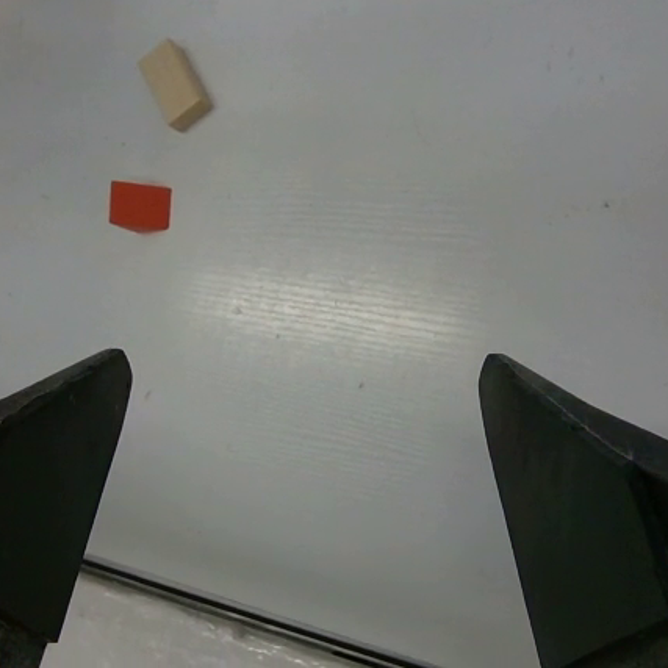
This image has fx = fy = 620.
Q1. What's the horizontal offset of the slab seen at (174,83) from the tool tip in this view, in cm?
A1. 9.7 cm to the left

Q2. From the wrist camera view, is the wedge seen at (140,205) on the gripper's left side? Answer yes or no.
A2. yes

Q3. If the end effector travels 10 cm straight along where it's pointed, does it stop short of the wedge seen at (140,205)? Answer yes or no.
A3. yes

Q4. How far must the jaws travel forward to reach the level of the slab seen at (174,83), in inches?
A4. 11.2 in

